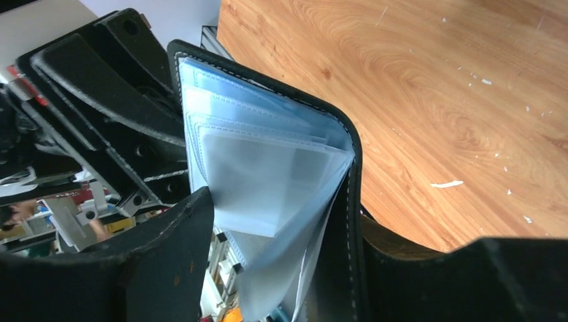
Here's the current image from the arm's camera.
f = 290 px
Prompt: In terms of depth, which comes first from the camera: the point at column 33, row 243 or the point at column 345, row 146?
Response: the point at column 345, row 146

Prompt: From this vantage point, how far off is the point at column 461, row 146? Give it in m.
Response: ~0.279 meters

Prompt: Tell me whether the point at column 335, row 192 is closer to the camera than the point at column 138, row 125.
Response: yep

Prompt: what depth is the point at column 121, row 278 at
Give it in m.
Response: ~0.060 meters

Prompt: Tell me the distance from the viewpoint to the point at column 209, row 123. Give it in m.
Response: ~0.118 meters

